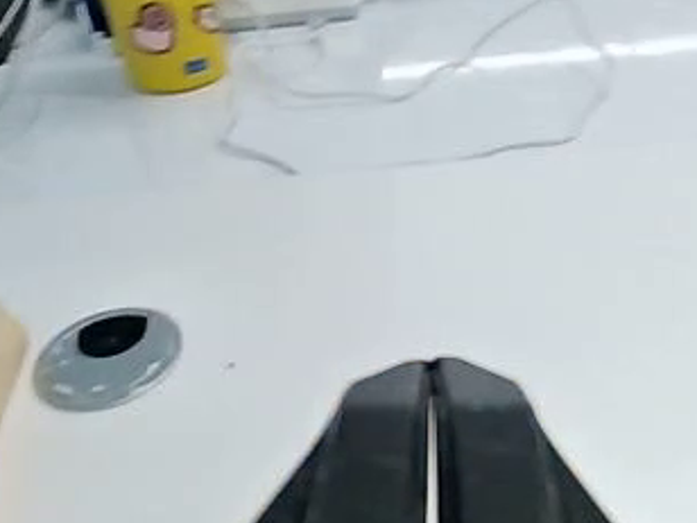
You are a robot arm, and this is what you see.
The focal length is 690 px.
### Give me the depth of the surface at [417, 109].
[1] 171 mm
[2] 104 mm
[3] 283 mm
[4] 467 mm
4

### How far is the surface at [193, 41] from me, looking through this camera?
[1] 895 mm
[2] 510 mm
2

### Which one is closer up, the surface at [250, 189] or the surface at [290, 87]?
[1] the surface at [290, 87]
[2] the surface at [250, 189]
2

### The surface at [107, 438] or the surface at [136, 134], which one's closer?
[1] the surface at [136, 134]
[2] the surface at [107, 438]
2

